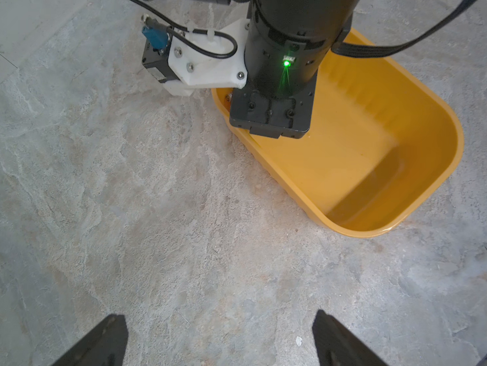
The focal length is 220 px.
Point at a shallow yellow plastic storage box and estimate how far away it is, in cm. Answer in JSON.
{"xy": [378, 152], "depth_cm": 27.3}
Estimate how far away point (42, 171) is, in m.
0.325
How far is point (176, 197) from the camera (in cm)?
29.5
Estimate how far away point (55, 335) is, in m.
0.279
